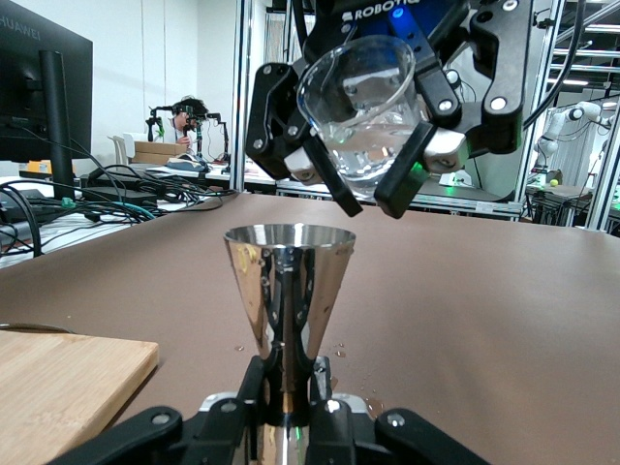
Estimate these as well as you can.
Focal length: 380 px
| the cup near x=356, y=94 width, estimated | 5.3 cm |
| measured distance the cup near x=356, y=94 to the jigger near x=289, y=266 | 13.0 cm |
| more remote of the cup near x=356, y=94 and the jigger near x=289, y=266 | The cup |
